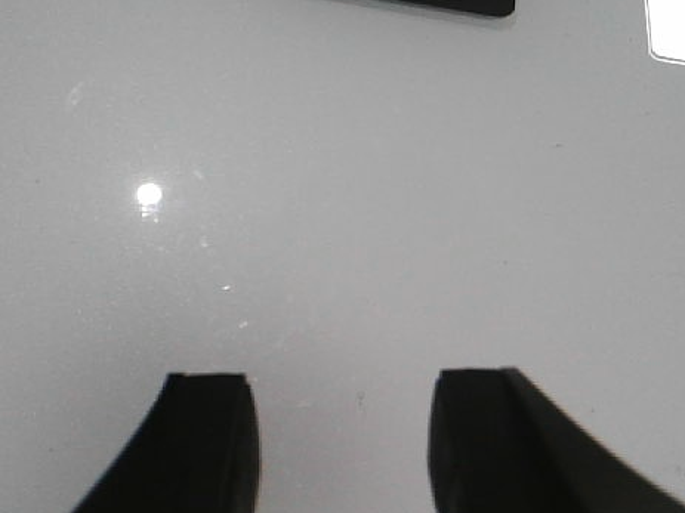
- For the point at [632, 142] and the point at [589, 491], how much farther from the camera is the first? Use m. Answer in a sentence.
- The gap is 0.335 m.
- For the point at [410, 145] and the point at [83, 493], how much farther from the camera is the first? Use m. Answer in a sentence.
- The gap is 0.095 m.
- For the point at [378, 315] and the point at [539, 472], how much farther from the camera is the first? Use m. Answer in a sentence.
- The gap is 0.265 m.
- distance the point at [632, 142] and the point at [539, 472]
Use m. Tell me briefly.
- Close to 0.367 m.
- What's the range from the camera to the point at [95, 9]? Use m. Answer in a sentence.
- It's roughly 0.431 m from the lens.
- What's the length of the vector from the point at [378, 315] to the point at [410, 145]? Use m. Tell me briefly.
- About 0.105 m apart.
